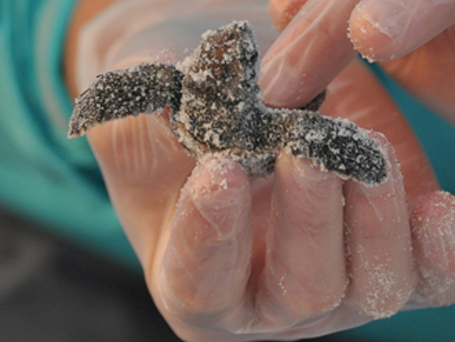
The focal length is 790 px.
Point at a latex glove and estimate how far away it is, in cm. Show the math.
Location: (279, 215)
Edge pixels: (86, 28), (400, 309)
Apparent span = sqrt((400 - 86)^2 + (309 - 28)^2) = 421 px
True span: about 11.6 cm
Depth = focal length * true span / apparent span = 790 * 11.6 / 421 = 21.8 cm
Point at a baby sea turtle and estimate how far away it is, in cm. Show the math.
Location: (230, 109)
Edge pixels: (98, 76), (382, 153)
Apparent span = sqrt((382 - 98)^2 + (153 - 76)^2) = 294 px
True span: about 7.6 cm
Depth = focal length * true span / apparent span = 790 * 7.6 / 294 = 20.4 cm
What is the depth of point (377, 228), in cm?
20.4
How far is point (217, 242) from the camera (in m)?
0.19
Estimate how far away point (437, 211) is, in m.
0.21
